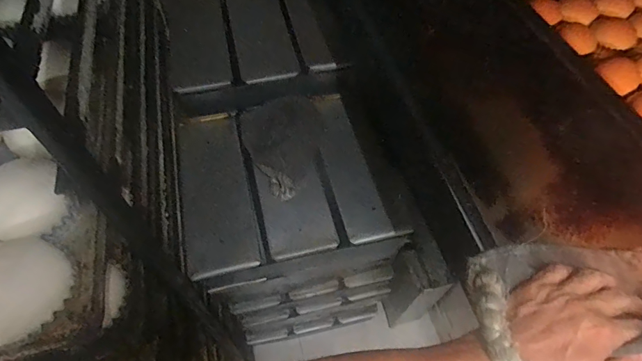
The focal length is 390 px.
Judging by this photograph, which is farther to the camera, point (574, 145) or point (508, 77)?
point (508, 77)

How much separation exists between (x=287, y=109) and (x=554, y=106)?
517 mm

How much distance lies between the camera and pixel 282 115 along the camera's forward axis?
864 mm

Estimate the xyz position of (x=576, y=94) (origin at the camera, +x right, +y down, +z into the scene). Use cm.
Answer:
(36.0, -12.0, 56.5)

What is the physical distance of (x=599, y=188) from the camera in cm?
46.9

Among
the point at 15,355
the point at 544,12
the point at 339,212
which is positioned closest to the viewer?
the point at 15,355

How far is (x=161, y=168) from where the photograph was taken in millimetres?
644

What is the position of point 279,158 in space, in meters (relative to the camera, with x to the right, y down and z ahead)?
(-0.085, -0.044, 0.794)

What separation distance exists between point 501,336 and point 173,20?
3.222 ft

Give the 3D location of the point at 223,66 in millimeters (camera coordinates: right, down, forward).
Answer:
(-266, -308, 1060)

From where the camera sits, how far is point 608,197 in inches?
18.15

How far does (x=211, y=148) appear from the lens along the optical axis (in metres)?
0.843

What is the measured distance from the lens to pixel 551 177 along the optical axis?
1.560ft

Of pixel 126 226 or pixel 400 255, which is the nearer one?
pixel 126 226

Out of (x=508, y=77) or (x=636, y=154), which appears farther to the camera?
(x=508, y=77)

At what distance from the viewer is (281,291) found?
92.9 centimetres

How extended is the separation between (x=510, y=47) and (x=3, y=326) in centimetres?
71.3

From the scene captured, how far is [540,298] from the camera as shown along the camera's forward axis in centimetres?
35.8

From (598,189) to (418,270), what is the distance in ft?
2.033

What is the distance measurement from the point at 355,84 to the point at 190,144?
38.5 cm

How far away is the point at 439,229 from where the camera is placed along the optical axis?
1.010 meters

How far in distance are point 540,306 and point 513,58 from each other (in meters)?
0.407

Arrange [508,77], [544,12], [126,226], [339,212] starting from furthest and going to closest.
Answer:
[544,12] > [339,212] > [508,77] > [126,226]
